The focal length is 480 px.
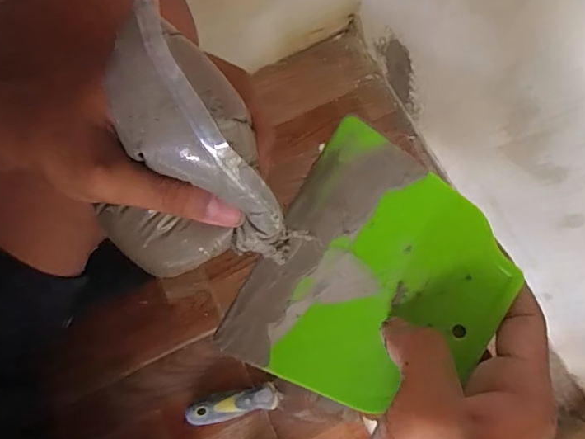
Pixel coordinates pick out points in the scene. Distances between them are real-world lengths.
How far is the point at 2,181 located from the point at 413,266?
0.278 meters

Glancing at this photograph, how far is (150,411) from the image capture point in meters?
0.603

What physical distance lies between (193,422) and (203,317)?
129 mm

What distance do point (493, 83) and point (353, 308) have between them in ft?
1.194

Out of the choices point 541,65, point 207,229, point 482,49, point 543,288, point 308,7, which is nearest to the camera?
point 207,229

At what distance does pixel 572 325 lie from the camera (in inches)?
21.27

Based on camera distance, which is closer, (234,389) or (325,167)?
(325,167)

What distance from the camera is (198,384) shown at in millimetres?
616

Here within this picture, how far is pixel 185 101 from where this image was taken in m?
0.168

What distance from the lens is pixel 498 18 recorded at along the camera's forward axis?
43.6 cm

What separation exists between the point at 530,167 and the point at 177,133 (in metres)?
0.421

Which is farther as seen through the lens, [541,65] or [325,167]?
[541,65]

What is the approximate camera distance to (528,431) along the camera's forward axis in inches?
6.66

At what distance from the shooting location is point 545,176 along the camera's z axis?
1.535 feet

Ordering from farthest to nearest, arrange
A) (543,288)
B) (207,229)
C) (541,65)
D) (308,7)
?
(308,7) → (543,288) → (541,65) → (207,229)

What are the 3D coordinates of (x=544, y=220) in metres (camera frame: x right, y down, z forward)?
(0.262, 0.001, 0.499)

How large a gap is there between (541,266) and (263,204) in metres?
0.473

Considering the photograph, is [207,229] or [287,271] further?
[287,271]

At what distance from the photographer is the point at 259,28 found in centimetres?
63.1

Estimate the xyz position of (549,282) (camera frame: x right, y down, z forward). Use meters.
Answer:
(0.295, 0.072, 0.552)

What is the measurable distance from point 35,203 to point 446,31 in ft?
1.462

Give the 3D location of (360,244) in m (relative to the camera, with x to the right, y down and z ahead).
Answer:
(0.031, 0.012, 0.221)

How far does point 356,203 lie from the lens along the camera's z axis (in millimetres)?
226
